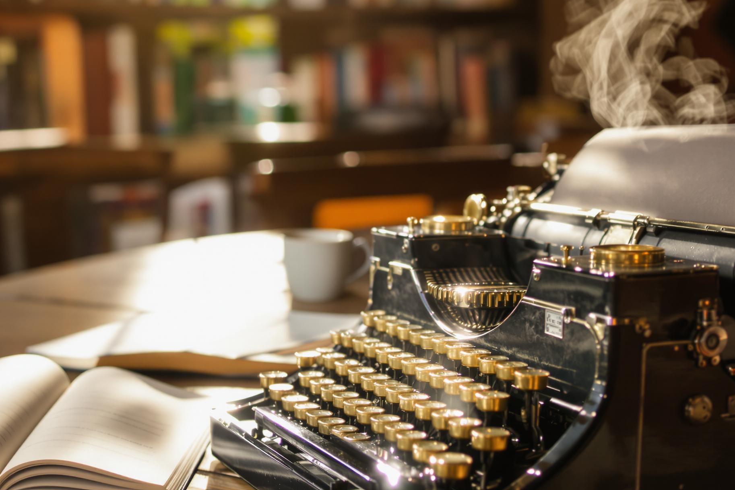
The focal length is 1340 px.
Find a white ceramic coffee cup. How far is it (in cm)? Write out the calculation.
Location: (321, 263)
Endpoints: (285, 271), (368, 251)
Size in pixels = √((368 - 285)² + (271 - 251)²) = 85 px
Real size ≈ 8.9 cm
Distance from the camera = focal length · real size / size in pixels = 1340 · 8.9 / 85 = 140.3 cm
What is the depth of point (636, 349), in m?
0.772
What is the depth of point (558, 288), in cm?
81.5
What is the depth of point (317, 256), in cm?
139.0
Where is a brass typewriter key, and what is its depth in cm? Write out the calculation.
Location: (531, 401)
Endpoints: (529, 368), (535, 451)
Size in pixels = √((535 - 529)² + (451 - 368)²) = 83 px
Real size ≈ 5.0 cm
Distance from the camera = focal length · real size / size in pixels = 1340 · 5.0 / 83 = 80.7 cm
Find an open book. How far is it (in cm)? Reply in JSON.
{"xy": [12, 445], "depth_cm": 93.3}
